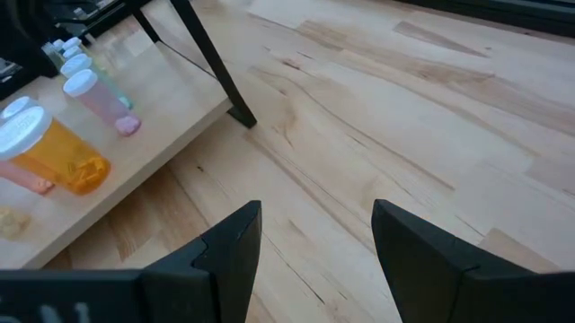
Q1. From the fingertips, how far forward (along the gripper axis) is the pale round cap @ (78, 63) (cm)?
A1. 17.8

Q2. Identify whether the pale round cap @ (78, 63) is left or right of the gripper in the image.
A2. left

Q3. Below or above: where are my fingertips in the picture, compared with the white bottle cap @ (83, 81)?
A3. Below.

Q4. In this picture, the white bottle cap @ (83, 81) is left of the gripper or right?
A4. left

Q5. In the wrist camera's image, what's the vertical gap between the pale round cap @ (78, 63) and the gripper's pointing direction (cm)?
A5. 4.8 up

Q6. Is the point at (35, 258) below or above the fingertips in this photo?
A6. Below.

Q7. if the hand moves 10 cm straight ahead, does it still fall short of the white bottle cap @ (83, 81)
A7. Yes.

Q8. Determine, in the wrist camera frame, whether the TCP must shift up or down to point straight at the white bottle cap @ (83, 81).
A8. up

